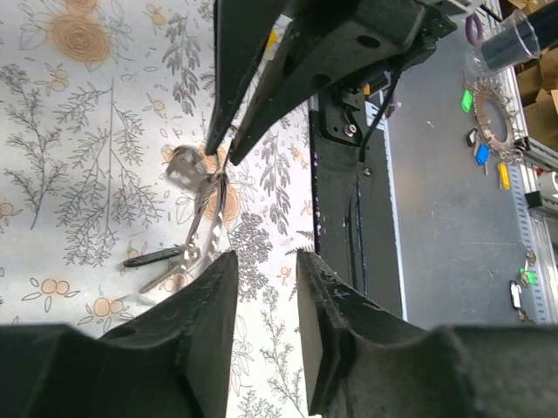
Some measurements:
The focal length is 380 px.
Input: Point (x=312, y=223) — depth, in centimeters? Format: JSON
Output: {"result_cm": 39.1}
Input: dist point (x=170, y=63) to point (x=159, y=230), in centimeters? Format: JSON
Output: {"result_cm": 15.7}
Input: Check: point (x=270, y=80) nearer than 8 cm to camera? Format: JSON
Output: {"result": false}
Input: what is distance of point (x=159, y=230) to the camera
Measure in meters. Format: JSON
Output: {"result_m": 0.298}
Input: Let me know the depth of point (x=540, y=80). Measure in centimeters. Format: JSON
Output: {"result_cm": 269.7}
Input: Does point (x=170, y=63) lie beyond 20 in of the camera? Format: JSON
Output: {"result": false}
